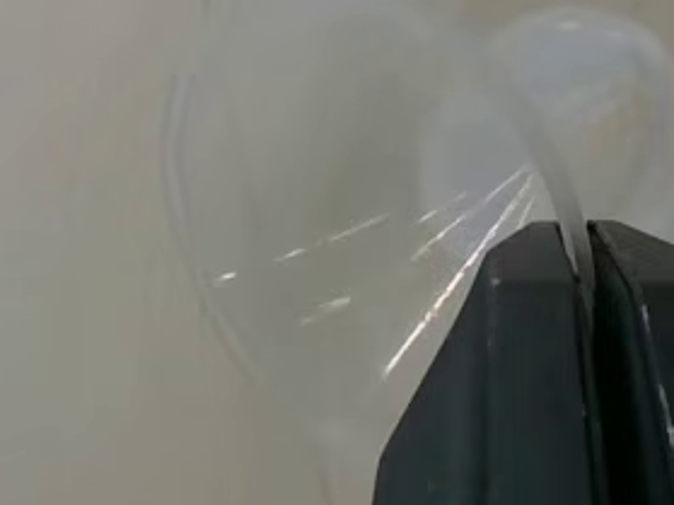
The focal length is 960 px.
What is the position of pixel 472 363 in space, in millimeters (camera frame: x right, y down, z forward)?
(10, 8, 69)

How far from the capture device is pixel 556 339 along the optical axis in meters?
0.070

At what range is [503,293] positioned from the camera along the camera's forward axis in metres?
0.075

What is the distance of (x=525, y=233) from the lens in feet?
0.281

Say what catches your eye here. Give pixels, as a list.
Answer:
- small clear plastic funnel (327, 180)

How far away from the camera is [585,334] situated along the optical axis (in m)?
0.071

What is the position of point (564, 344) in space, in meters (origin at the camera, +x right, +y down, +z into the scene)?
(0.017, 0.007, 0.070)

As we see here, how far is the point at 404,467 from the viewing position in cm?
6.7

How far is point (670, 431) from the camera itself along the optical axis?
6.1 centimetres

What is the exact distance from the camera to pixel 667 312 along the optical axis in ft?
0.228

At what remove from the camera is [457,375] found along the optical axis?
0.069 meters
